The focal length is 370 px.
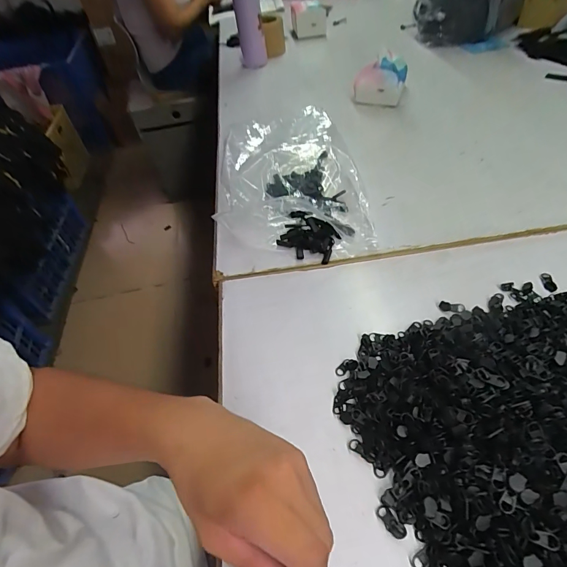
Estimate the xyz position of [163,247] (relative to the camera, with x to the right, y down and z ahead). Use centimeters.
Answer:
(-57.5, -17.3, 181.6)

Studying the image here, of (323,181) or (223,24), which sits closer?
(323,181)

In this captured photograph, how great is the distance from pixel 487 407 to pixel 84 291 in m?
1.688

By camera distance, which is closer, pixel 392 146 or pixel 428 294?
pixel 428 294

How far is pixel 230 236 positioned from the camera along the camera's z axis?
51.3cm

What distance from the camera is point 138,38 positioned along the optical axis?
1.542 metres

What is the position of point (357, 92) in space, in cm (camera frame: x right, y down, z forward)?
(15.6, -40.1, 77.0)

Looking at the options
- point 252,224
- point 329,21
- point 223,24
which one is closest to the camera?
point 252,224

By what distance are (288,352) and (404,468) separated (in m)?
0.163

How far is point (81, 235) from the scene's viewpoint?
1855 mm

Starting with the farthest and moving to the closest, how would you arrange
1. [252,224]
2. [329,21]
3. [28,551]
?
[329,21], [252,224], [28,551]

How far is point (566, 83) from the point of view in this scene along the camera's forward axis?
764 millimetres

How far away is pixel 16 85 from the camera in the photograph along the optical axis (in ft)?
6.271

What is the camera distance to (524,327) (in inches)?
14.05

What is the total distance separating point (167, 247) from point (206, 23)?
947 millimetres

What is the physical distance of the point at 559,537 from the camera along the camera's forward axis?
246mm

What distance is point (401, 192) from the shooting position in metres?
0.572

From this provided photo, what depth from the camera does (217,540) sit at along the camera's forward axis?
0.209m

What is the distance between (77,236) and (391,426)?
1860 mm

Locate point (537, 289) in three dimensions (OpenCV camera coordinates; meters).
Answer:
(0.299, 0.007, 0.415)

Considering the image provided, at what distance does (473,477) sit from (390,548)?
0.279 feet

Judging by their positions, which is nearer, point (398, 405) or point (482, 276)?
point (398, 405)

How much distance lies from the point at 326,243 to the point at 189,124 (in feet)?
4.676
